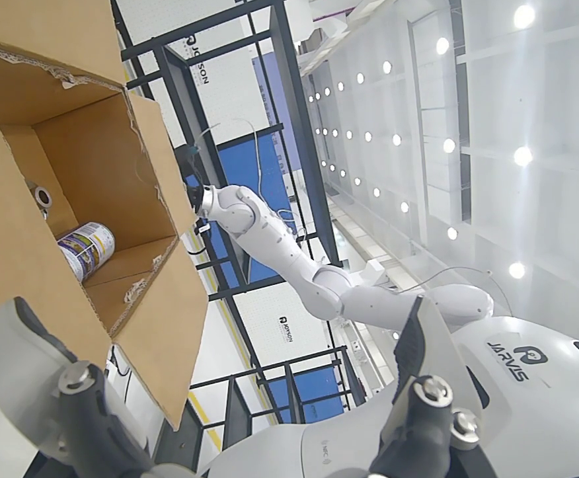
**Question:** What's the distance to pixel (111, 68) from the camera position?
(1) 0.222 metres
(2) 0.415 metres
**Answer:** 2

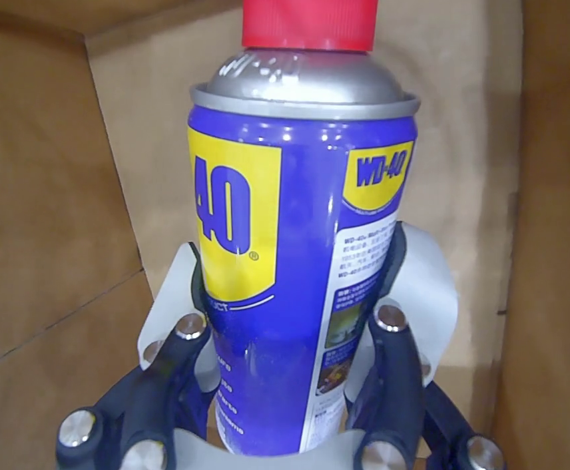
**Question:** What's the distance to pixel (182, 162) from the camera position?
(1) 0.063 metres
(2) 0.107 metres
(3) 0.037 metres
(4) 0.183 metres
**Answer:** 4

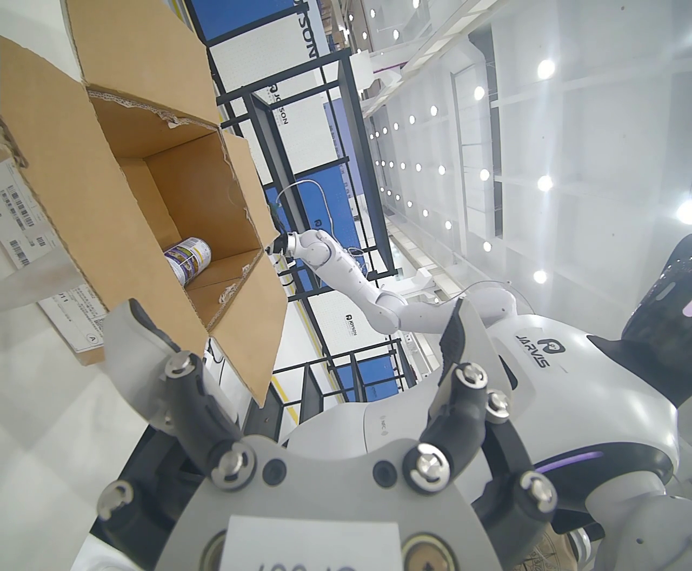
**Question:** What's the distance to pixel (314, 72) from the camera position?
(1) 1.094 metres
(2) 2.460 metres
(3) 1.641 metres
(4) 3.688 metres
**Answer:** 2

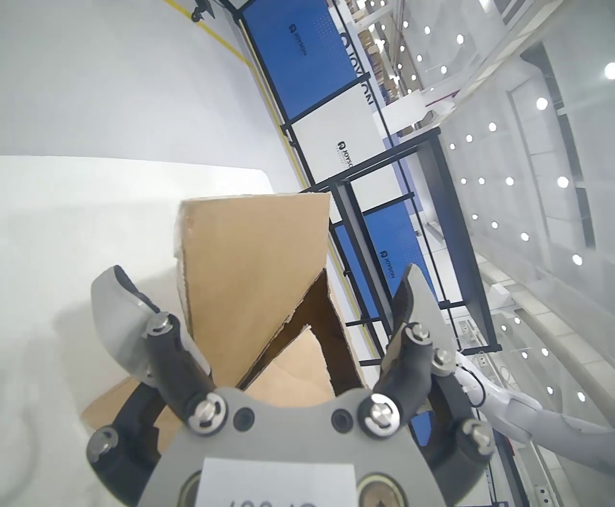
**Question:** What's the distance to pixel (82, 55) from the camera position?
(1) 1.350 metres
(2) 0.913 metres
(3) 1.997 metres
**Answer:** 2

